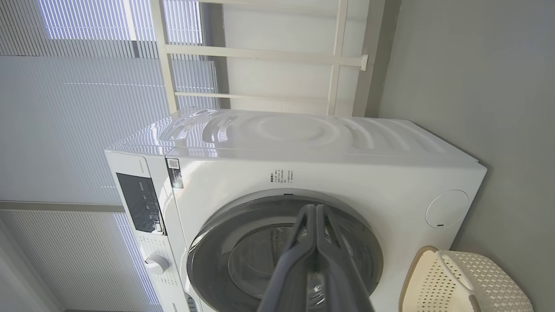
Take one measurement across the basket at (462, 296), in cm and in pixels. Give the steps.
Physical size: about 26.8 cm
Endpoints: (400, 296), (526, 296)
Apparent size = 526 - 400 = 126 px
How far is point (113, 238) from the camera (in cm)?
153.9
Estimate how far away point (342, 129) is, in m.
0.645
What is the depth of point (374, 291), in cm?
65.5
